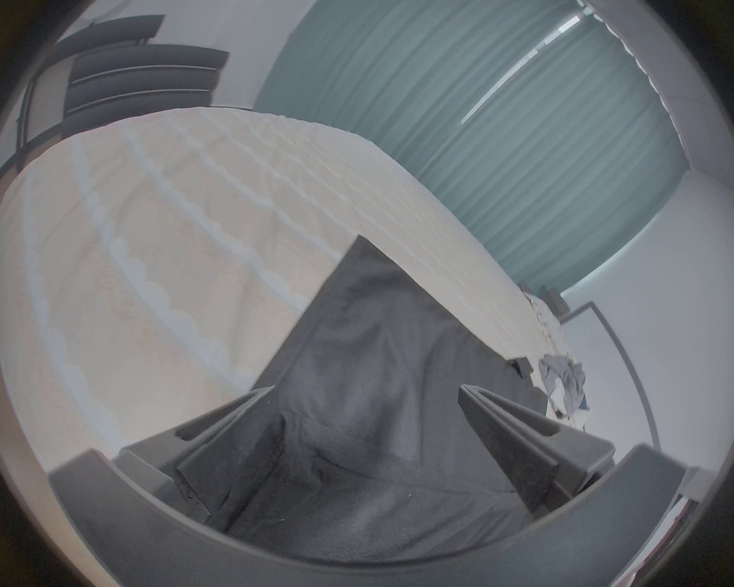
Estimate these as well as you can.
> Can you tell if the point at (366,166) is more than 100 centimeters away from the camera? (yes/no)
No.
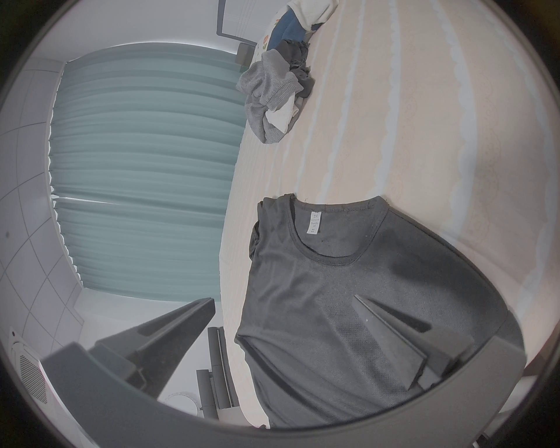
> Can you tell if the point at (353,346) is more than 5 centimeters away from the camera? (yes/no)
Yes.
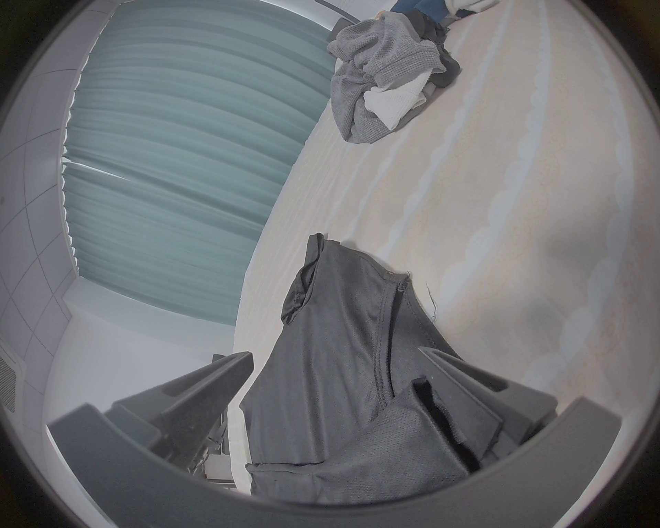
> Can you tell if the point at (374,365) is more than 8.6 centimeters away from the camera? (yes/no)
Yes.
